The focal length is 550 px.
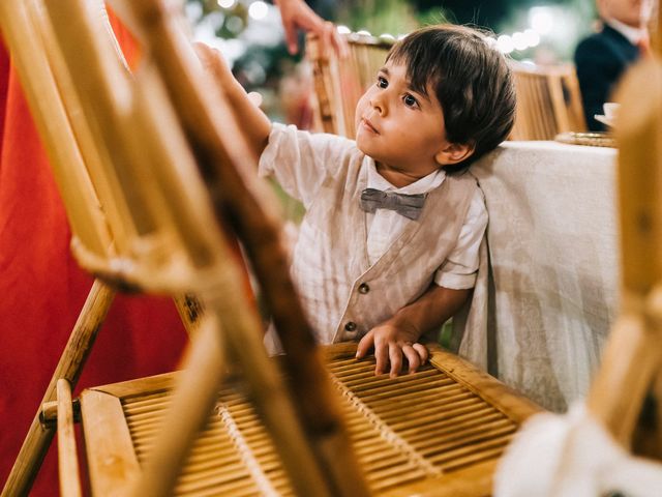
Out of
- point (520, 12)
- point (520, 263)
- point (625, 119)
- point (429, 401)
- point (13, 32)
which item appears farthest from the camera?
point (520, 12)

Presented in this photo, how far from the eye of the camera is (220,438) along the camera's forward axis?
58 cm

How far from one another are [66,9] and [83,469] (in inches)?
37.1

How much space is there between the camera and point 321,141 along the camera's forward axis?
3.28 ft

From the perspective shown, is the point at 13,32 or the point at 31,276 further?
the point at 31,276

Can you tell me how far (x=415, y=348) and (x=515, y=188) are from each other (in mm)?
291

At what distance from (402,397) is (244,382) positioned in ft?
1.48

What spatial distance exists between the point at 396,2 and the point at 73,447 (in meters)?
2.09

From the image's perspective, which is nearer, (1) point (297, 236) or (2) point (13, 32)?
(2) point (13, 32)

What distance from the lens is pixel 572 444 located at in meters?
0.22

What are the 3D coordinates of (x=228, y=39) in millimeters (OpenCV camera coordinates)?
(-359, -726, 1921)

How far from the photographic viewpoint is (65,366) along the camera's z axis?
0.75m

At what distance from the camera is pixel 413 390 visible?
0.69 meters

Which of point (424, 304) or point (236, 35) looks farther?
point (236, 35)

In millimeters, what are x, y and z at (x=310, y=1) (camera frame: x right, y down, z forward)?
(-86, -1049, 2344)

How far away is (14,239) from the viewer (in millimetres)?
906

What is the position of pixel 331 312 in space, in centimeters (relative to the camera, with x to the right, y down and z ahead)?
(0, 11, 97)

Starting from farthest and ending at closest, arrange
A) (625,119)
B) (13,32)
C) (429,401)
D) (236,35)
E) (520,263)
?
(236,35)
(520,263)
(429,401)
(13,32)
(625,119)

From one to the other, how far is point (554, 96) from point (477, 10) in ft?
2.25

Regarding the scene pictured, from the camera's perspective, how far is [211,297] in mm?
234

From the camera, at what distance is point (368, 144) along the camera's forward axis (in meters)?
0.87

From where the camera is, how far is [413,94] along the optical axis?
879 mm

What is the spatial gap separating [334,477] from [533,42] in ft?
11.6
